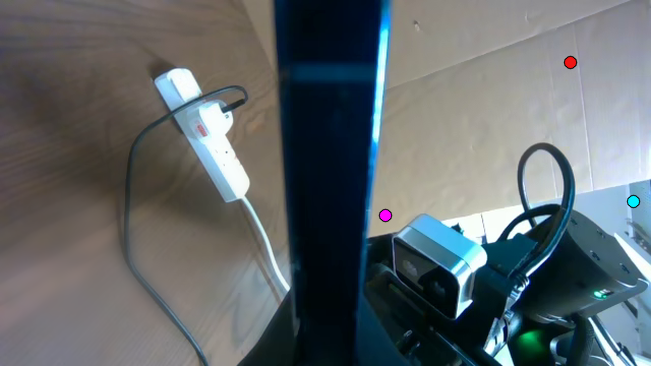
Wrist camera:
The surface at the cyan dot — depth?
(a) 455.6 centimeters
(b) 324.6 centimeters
b
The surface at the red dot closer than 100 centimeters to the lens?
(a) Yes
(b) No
a
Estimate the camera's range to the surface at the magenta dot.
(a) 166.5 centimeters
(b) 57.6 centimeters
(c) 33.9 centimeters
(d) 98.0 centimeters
d
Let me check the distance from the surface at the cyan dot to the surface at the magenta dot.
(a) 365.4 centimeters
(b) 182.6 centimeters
a
